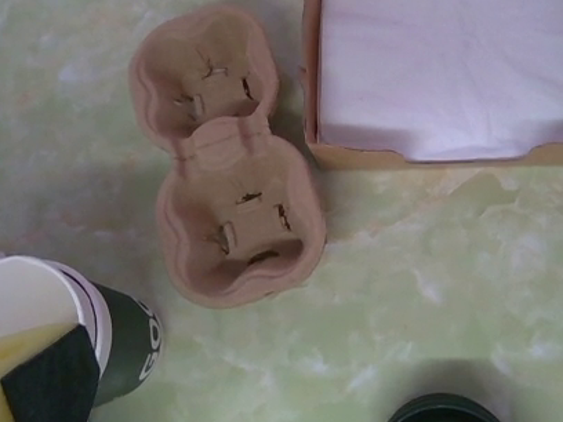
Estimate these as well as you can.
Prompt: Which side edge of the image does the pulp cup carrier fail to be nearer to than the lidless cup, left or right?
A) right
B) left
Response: B)

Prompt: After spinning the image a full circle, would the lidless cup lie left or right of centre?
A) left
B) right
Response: A)

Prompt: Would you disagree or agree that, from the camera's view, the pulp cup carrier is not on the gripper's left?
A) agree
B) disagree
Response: B)

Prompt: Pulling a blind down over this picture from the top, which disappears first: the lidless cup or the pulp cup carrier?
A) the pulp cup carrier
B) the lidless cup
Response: A)

